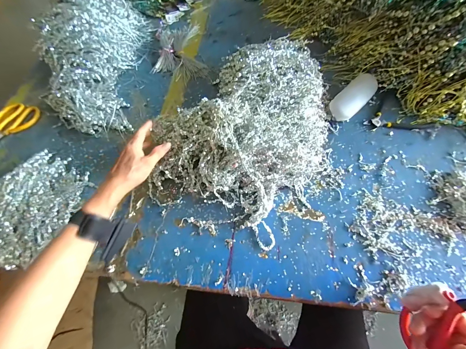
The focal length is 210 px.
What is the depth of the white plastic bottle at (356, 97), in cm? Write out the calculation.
Opposite edges: (332, 117), (374, 76)
True span ≈ 14.1 cm
Apparent span = sqrt((374 - 332)^2 + (117 - 76)^2) = 59 px
Distance from the camera = focal length * true span / apparent span = 210 * 14.1 / 59 = 50.2 cm
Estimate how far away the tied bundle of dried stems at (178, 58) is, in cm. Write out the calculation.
Opposite edges: (185, 26), (186, 84)
True span ≈ 17.8 cm
Apparent span = sqrt((186 - 185)^2 + (84 - 26)^2) = 58 px
Distance from the camera = focal length * true span / apparent span = 210 * 17.8 / 58 = 64.4 cm
